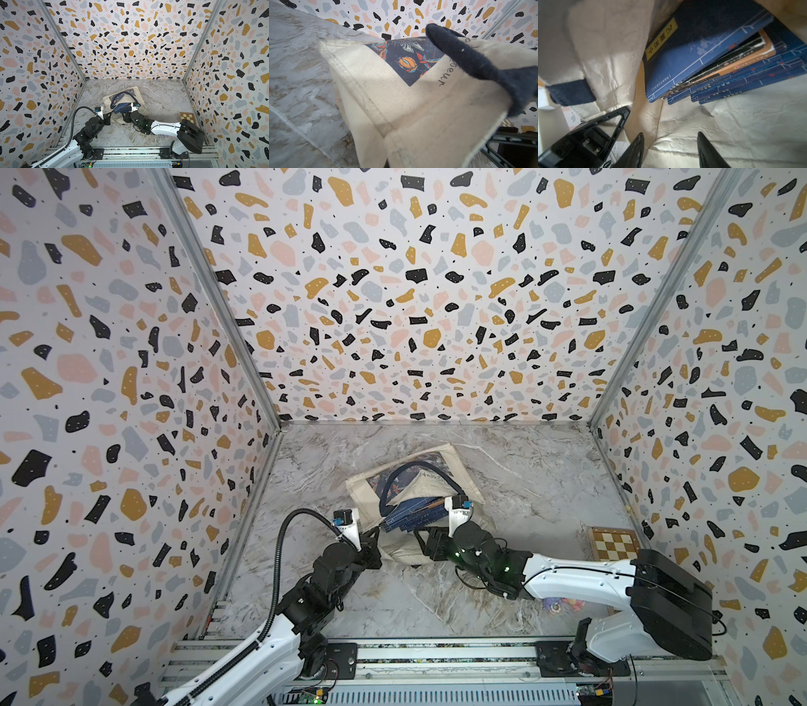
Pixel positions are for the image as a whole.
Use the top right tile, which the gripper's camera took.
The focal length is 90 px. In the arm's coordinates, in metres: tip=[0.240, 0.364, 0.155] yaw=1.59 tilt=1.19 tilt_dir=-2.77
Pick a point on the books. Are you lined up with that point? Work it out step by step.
Books: pixel (705, 58)
Going straight down, the gripper lands at: (713, 144)
Gap right in the image ≈ 0.048 m (as if seen from straight overhead; perspective puts the point's pixel left of the landing spot)
Gap up in the image ≈ 0.083 m
Image right, in the arm's axes = (cos(yaw), sin(yaw)) = (cos(1.59), sin(1.59)) = (-0.019, 1.000)
Image up, in the arm's axes = (-sin(yaw), cos(yaw)) = (-1.000, -0.019)
Move = gap right × image right + gap up × image up = 0.048 × (-0.019, 1.000) + 0.083 × (-1.000, -0.019) = (-0.084, 0.046) m
Target = tip + move = (0.240, 0.364) + (-0.084, 0.046) = (0.156, 0.410) m
Length of the move = √((-0.084)² + 0.046²) = 0.096 m
Lined up (within 0.02 m)? 0.096 ≥ 0.02, so no
